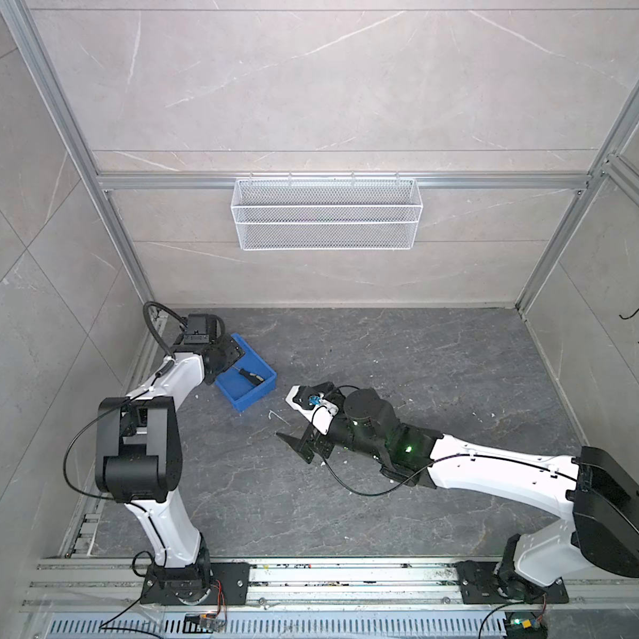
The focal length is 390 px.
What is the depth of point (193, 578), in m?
0.649
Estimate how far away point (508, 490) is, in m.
0.500
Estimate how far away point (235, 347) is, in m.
0.915
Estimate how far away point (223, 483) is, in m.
0.879
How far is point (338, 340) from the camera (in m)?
1.152
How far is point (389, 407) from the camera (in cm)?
57.1
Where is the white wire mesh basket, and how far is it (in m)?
(261, 220), 1.026 m
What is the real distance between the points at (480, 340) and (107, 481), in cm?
101.2
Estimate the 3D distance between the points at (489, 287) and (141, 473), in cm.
110.8
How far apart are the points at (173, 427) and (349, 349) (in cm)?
66.9
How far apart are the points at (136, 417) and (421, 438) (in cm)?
41.4
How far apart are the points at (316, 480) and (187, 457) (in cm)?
31.1
